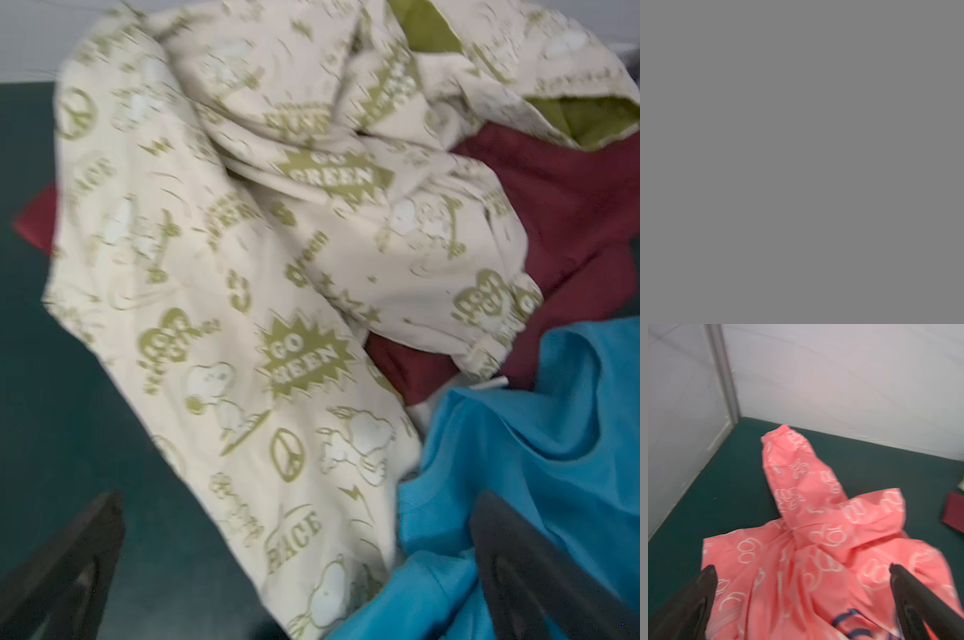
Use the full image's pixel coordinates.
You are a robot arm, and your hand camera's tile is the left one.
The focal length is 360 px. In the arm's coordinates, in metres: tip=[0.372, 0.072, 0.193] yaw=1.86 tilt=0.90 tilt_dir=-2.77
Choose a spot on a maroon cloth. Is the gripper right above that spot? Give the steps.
Maroon cloth: pixel (587, 193)
Going straight down, the gripper lands at: (304, 499)
Gap right in the picture ≈ 0.233 m
Gap up in the picture ≈ 0.207 m
Picture right, in the arm's axes = (cos(yaw), sin(yaw)) = (cos(1.86), sin(1.86)) = (-0.285, 0.958)
Picture up, in the arm's axes = (-sin(yaw), cos(yaw)) = (-0.958, -0.285)
Move = gap right × picture right + gap up × picture up = 0.233 × (-0.285, 0.958) + 0.207 × (-0.958, -0.285) = (-0.265, 0.164) m
New position = tip + move = (0.372, 0.072) + (-0.265, 0.164) = (0.107, 0.236) m
Distance to move = √((-0.265)² + 0.164²) = 0.312 m
Lined up (within 0.02 m)? 0.312 ≥ 0.02, so no
